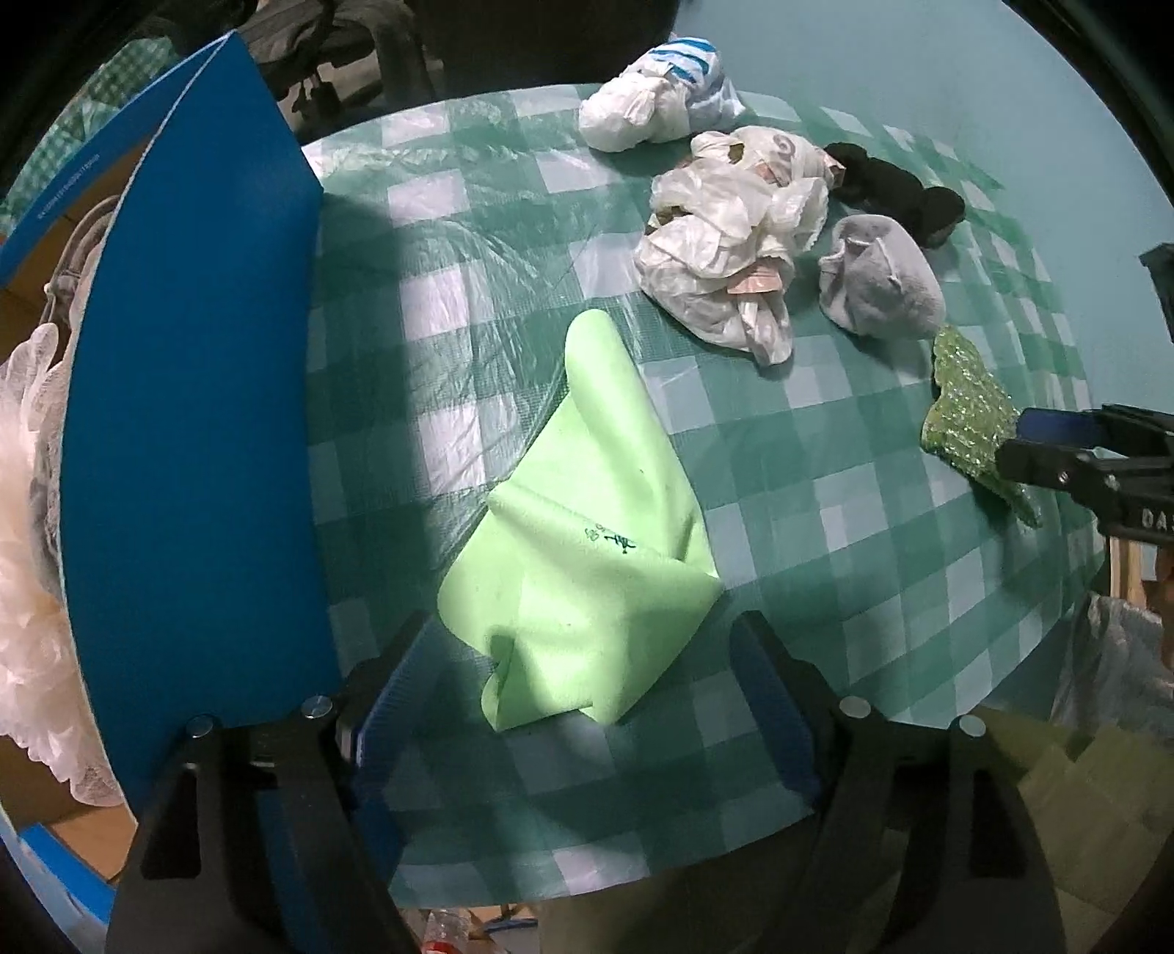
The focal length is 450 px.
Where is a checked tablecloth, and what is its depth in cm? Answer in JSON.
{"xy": [844, 529], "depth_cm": 15.8}
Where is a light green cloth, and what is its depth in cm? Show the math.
Location: (588, 558)
Endpoints: (491, 491), (714, 603)
Size in the image = sqrt((714 - 491)**2 + (603 - 491)**2) = 250 px
True size ~ 7.9 cm
Distance = focal length * true size / size in the image = 450 * 7.9 / 250 = 14.2 cm
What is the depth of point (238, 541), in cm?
9.4
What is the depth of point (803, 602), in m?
0.154
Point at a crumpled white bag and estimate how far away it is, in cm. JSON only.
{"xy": [734, 243], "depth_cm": 13.3}
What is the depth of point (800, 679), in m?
0.078
